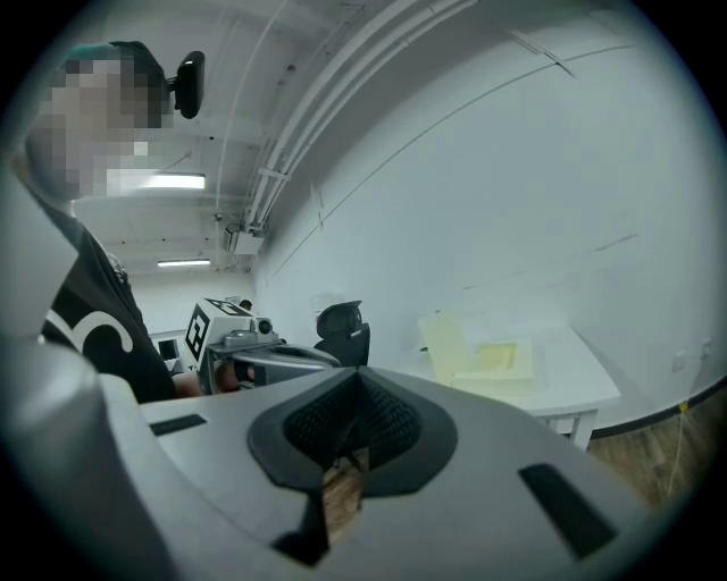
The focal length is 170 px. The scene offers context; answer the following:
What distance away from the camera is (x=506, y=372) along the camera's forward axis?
380 millimetres

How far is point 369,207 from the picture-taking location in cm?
136.0

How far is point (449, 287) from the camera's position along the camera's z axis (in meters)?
0.970

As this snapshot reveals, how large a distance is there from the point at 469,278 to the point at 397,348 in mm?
752

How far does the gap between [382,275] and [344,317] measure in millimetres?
585

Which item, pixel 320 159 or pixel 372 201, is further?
pixel 320 159

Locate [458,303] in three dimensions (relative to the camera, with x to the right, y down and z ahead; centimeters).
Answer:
(56.2, 9.4, 93.4)

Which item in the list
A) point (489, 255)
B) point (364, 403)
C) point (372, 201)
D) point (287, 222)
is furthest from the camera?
point (287, 222)

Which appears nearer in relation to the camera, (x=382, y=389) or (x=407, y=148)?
(x=382, y=389)

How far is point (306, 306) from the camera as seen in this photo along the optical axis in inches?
92.40

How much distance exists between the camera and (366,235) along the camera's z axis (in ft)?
4.650

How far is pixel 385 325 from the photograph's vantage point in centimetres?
135.2

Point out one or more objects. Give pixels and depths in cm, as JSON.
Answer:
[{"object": "folder", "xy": [484, 356], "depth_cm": 63.8}]

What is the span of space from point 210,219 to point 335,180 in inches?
124.96

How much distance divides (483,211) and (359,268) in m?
1.030

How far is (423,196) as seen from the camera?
1022mm

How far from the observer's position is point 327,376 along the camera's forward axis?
0.319 ft

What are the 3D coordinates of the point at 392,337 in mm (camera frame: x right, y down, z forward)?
(233, 394, 1313)
